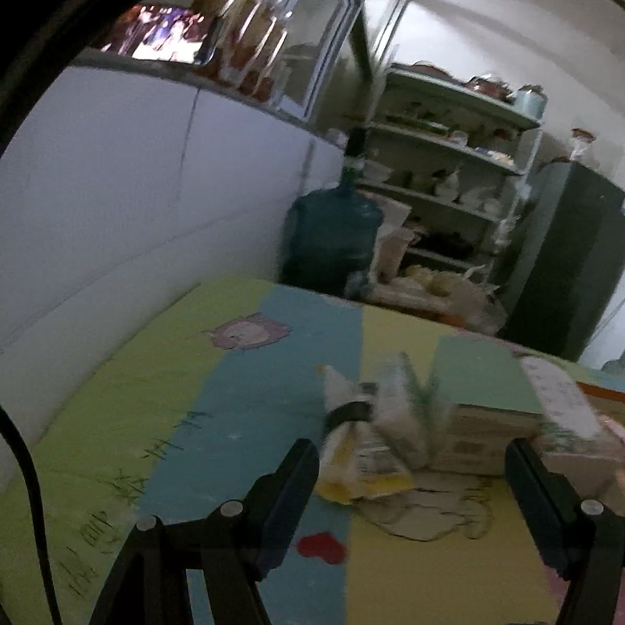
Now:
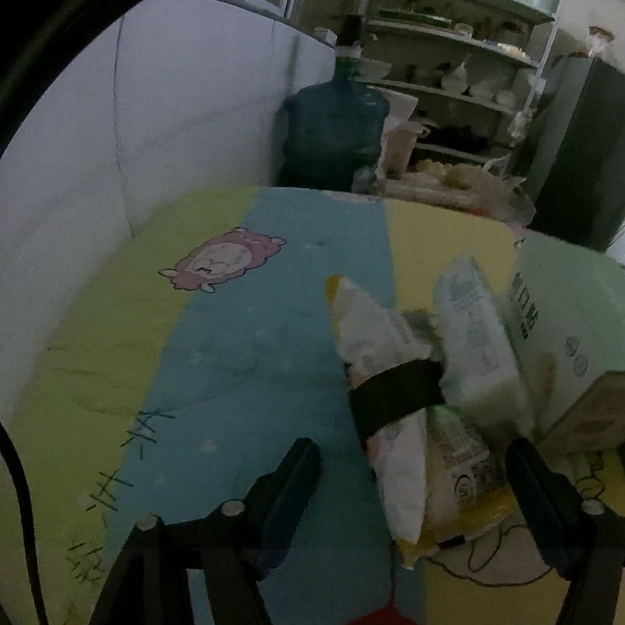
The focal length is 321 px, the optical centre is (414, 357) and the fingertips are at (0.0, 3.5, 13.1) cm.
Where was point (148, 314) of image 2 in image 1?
[193, 357]
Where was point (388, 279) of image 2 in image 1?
[357, 363]
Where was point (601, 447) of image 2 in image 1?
[489, 472]
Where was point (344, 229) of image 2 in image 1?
[332, 327]
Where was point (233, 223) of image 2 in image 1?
[255, 309]
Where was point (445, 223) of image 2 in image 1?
[405, 329]
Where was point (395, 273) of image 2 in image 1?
[362, 359]
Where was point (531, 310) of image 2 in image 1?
[435, 382]
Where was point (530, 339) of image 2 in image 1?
[433, 397]
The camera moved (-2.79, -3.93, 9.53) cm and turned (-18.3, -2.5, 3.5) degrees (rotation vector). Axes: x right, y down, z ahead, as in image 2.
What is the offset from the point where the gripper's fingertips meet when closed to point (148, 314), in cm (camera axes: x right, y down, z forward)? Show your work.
In image 1: (193, 357)
Lens distortion: too large to triangulate
Estimated depth ≈ 14.2 cm
Right of the camera ≈ -15.9 cm
Down from the camera ≈ -2.6 cm
Offset = (right, down, depth) - fingertips = (-15.9, -2.6, 14.2) - (0.0, 3.5, 13.1) = (-15.9, -6.1, 1.1) cm
Between the fingers? no
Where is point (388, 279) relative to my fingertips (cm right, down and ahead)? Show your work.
In image 1: (357, 363)
Lens distortion: small
With the camera's turn undone = (357, 363) rotated by (18.3, 2.5, -3.5) degrees = (366, 261)
Shift in x = 366 - 388 = -22 px
Pixels from centre = 366 - 414 = -48 px
Depth = (focal length * move right - pixels from centre * move ahead) / shift = (321 * (-2.79) - (-48) * 9.53) / (-22) = (-895.59 - (-457.44)) / (-22) = -438.15 / (-22) = 19.9 cm
Right of the camera ≈ -1.7 cm
Down from the camera ≈ -5.0 cm
Offset = (right, down, depth) - fingertips = (-1.7, -5.0, 19.9) - (0.0, 3.5, 13.1) = (-1.7, -8.5, 6.8) cm
Between the fingers? no
